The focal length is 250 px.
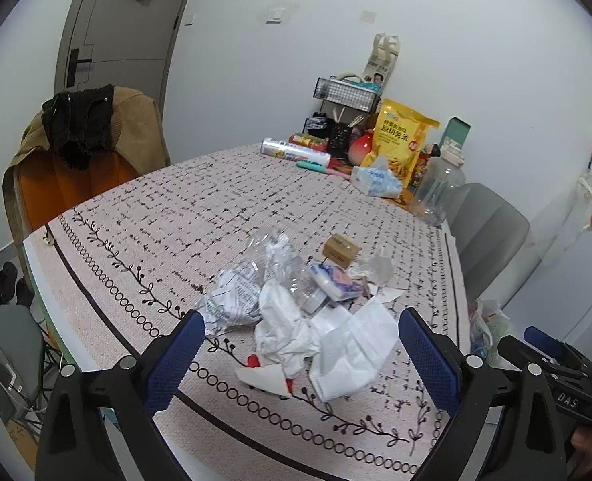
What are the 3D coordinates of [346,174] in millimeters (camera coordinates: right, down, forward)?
(149, -198, 705)

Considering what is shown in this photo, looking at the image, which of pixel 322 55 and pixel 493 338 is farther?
pixel 322 55

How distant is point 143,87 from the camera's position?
121.8cm

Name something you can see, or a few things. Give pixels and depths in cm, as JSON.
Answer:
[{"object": "small brown box", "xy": [341, 248], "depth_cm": 35.9}, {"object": "crumpled white tissue", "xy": [284, 327], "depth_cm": 18.5}, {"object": "folded white tissue", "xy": [353, 355], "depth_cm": 22.3}]

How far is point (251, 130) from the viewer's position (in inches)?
49.75

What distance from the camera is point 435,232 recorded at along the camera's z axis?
58.5cm

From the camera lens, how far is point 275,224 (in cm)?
40.7

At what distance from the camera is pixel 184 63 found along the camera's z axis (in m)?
1.226

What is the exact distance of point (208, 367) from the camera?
195mm

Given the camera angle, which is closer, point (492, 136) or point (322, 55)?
point (492, 136)

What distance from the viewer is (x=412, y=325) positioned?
0.098 metres

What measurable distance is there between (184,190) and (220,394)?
367mm

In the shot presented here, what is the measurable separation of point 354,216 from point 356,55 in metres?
0.879

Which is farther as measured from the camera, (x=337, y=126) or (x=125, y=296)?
(x=337, y=126)

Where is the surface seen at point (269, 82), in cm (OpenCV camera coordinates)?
(-14.0, -82.8, 109.5)

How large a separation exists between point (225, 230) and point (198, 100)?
1408mm

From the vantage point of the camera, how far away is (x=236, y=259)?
320 mm

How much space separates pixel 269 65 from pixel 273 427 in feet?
4.579
